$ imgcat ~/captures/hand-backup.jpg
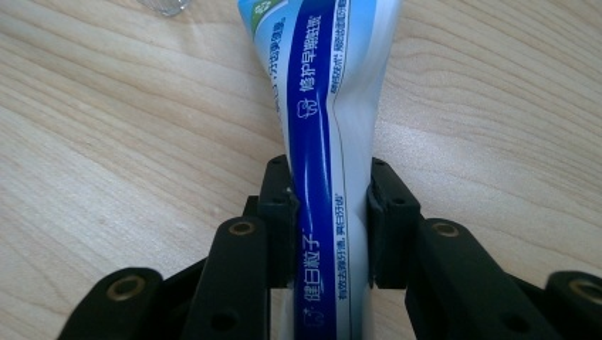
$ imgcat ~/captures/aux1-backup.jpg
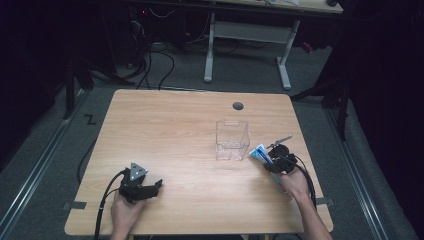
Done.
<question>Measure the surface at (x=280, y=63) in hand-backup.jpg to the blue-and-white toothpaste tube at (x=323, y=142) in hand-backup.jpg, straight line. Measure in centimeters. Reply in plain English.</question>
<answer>The estimated distance from the blue-and-white toothpaste tube at (x=323, y=142) in hand-backup.jpg to the surface at (x=280, y=63) in hand-backup.jpg is 2.4 centimeters.</answer>
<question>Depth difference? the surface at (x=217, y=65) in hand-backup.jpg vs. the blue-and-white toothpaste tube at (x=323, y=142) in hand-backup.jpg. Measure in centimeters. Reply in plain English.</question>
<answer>The surface at (x=217, y=65) in hand-backup.jpg sits deeper in the scene than the blue-and-white toothpaste tube at (x=323, y=142) in hand-backup.jpg, by 4.5 centimeters.</answer>
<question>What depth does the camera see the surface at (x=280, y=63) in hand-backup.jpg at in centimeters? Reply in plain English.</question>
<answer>The camera depth at the surface at (x=280, y=63) in hand-backup.jpg is 8.0 centimeters.</answer>
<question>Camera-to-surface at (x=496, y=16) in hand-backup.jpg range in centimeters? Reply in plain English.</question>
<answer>The camera is separated from the surface at (x=496, y=16) in hand-backup.jpg by 13.1 centimeters.</answer>
